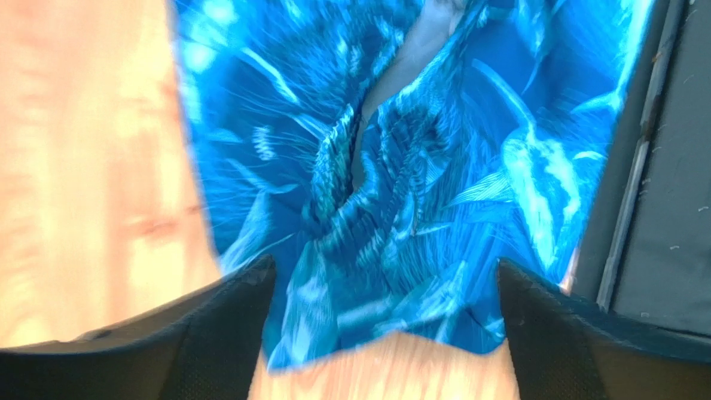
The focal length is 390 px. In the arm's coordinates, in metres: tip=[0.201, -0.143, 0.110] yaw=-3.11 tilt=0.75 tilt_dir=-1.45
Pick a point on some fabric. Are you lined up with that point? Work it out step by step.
Fabric: pixel (404, 179)
Where the gripper would land, going straight down: (390, 254)
Error right in the picture ≈ 0.005 m
Error up in the picture ≈ 0.033 m
Picture right, in the arm's axes = (cos(yaw), sin(yaw)) = (cos(-3.11), sin(-3.11)) = (-1.000, -0.032)
Picture up, in the arm's axes = (-sin(yaw), cos(yaw)) = (0.032, -1.000)
Move = error right · picture right + error up · picture up = 0.005 · (-1.000, -0.032) + 0.033 · (0.032, -1.000) = (-0.004, -0.033) m
Goal = tip + move = (0.201, -0.143) + (-0.004, -0.033) = (0.197, -0.176) m
Distance to move = √((-0.004)² + (-0.033)²) = 0.033 m
Lined up (within 0.02 m)? 0.033 ≥ 0.02, so no
